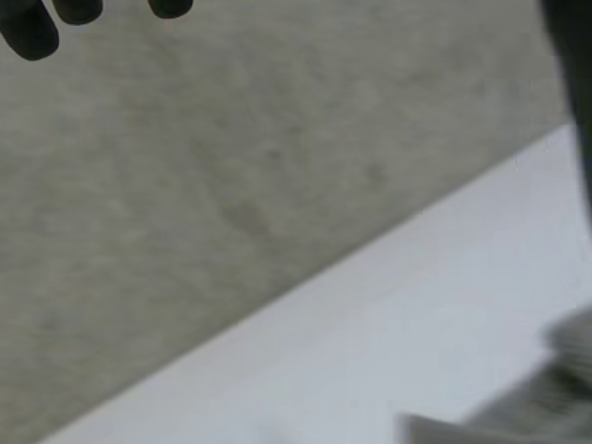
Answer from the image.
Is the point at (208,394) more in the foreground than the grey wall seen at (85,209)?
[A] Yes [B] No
A
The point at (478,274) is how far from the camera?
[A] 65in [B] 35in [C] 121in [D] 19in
D
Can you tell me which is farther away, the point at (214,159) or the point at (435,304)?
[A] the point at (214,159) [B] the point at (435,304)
A
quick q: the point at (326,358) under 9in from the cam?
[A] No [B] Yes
A
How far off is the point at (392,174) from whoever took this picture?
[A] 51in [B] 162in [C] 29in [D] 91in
C
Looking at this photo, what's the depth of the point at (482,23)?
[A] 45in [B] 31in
B
